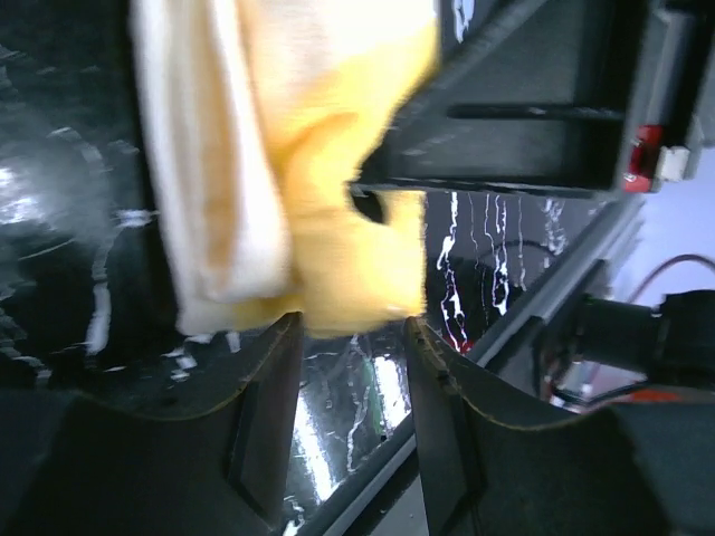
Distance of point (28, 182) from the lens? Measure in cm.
10.5
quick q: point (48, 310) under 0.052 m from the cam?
No
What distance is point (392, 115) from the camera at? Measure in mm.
128
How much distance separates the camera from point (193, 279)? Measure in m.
0.125
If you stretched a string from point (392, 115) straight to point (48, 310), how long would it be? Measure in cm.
10.7
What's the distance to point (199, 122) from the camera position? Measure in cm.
11.5
